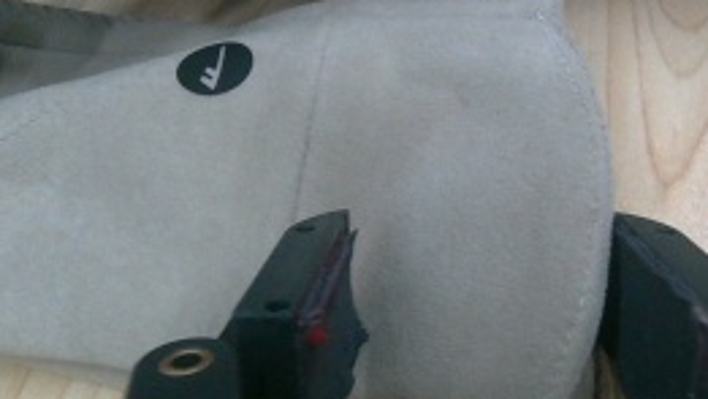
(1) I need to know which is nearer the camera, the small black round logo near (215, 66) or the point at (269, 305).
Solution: point at (269, 305)
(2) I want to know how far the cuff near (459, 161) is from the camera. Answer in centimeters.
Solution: 9.1
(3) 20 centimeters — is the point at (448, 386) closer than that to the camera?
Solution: yes
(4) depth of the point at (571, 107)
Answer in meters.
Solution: 0.090
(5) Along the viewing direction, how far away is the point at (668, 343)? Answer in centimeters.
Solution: 6.9
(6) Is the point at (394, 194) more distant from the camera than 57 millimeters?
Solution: yes
